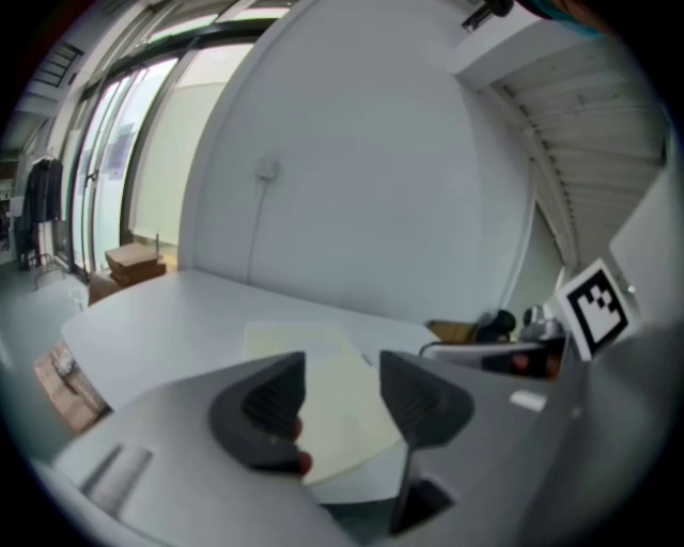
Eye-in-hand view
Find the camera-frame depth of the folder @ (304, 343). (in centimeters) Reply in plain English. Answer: The folder @ (304, 343) lies at roughly 33.3cm from the camera.
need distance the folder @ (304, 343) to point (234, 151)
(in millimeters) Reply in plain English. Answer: The straight-line distance between the folder @ (304, 343) and point (234, 151) is 806mm.
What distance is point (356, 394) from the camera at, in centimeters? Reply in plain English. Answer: The distance from the camera to point (356, 394) is 23.5cm.
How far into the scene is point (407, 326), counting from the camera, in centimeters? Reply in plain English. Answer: In this image, the depth of point (407, 326) is roughly 68.9cm.
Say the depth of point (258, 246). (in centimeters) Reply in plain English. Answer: Point (258, 246) appears at a camera distance of 65.1cm.
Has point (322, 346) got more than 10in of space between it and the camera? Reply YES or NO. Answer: YES
